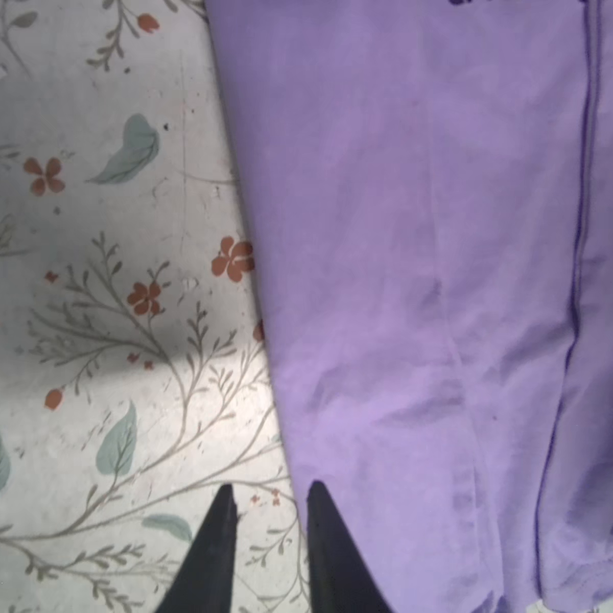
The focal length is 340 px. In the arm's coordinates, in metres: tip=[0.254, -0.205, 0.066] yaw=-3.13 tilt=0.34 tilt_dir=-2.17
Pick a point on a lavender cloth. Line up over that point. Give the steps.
Lavender cloth: at (404, 111)
Going straight down, the gripper lands at: (241, 409)
Error right in the image ≈ 0.062 m
Error up in the image ≈ 0.111 m
Image right, in the arm's axes = (cos(yaw), sin(yaw)) = (cos(-3.13), sin(-3.13)) = (-1.000, -0.012)
Image up, in the arm's axes = (-sin(yaw), cos(yaw)) = (0.012, -1.000)
Move = error right × image right + error up × image up = 0.062 × (-1.000, -0.012) + 0.111 × (0.012, -1.000) = (-0.061, -0.112) m
Target = tip + move = (0.254, -0.205) + (-0.061, -0.112) = (0.193, -0.317) m
Length of the move = √((-0.061)² + (-0.112)²) = 0.128 m
Already lined up (within 0.02 m)? 0.128 ≥ 0.02, so no
